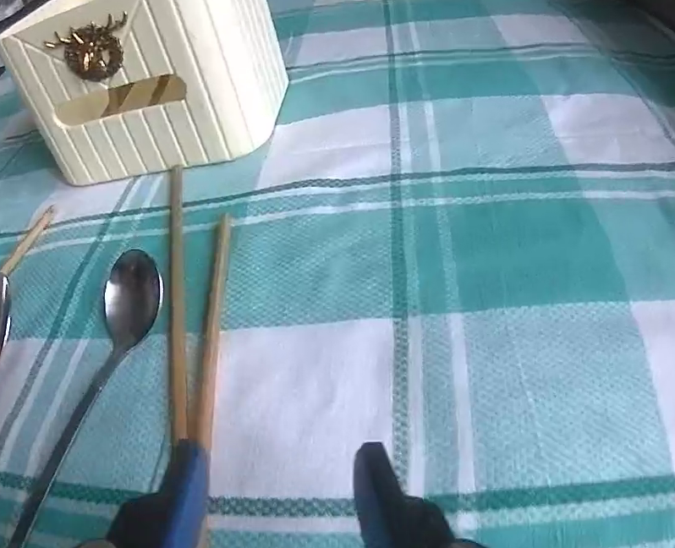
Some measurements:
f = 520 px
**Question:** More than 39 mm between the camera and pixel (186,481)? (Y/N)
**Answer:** Y.

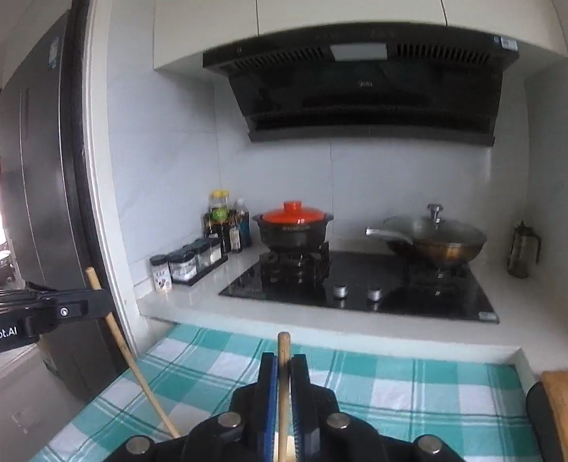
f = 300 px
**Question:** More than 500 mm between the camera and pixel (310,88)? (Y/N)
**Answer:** Y.

